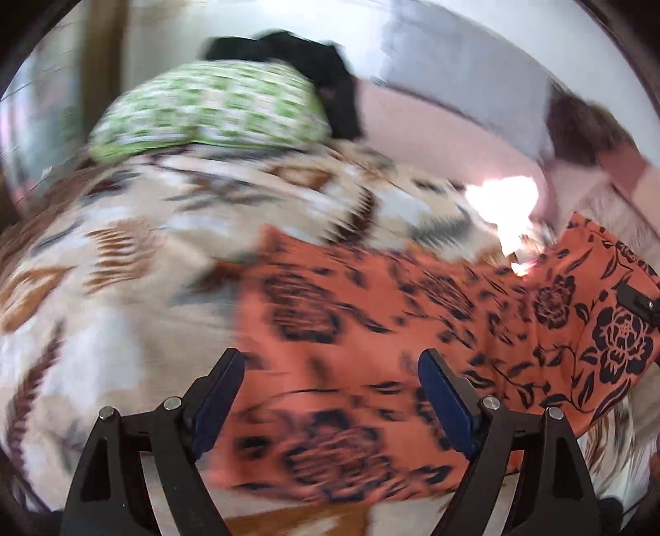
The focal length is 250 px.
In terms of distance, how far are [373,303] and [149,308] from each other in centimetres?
20.8

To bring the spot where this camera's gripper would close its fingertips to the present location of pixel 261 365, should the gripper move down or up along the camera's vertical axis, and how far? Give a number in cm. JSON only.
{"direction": "down", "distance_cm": 2.4}

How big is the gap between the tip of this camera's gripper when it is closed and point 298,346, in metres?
0.057

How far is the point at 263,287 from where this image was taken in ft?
0.684

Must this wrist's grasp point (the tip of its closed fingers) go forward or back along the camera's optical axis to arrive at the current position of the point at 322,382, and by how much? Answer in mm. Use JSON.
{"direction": "forward", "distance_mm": 37}

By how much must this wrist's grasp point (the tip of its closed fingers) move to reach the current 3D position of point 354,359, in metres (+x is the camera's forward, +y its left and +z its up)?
(0.053, -0.020, -0.023)

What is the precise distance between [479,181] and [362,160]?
1.054ft

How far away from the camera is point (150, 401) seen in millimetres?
142

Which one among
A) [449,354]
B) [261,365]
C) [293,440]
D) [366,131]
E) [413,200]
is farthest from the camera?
[366,131]

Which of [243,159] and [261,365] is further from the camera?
[243,159]

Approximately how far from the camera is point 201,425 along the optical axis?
64mm

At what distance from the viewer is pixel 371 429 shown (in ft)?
0.499

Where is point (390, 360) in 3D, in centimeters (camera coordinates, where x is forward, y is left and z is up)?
(18.9, -4.9, -6.1)

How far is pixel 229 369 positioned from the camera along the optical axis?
0.093 metres

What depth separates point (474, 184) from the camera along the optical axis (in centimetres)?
54.3

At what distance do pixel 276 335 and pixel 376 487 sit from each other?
0.437 feet

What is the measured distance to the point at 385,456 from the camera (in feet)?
0.461

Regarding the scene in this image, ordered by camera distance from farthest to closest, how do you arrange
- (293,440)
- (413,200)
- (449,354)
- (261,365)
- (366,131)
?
(366,131) > (413,200) > (449,354) > (261,365) > (293,440)

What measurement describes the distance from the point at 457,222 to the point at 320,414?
0.434 metres

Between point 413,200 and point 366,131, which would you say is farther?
point 366,131

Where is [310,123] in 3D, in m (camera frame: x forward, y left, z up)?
(0.408, 0.035, 0.301)

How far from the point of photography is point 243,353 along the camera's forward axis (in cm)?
17.1

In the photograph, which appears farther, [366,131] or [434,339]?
[366,131]

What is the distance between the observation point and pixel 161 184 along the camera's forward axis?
0.335 meters

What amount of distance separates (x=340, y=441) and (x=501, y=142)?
0.811 meters

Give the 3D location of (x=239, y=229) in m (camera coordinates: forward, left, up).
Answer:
(0.297, 0.112, 0.067)

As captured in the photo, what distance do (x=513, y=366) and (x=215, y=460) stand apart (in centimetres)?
27.4
